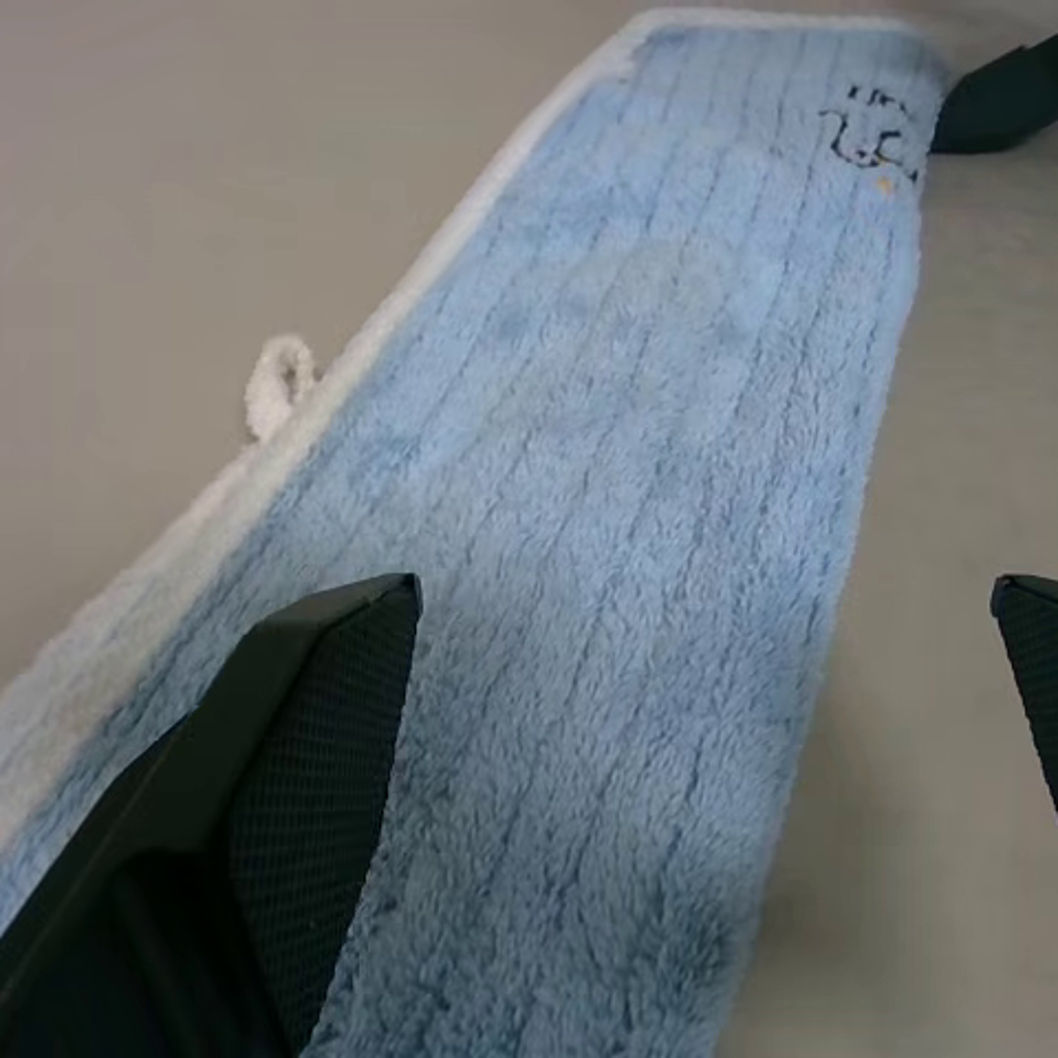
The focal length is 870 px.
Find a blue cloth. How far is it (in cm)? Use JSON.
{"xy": [609, 435], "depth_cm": 16.1}
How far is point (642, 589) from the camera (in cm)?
14.0
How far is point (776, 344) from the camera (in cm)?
18.2
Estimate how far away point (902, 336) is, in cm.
19.7
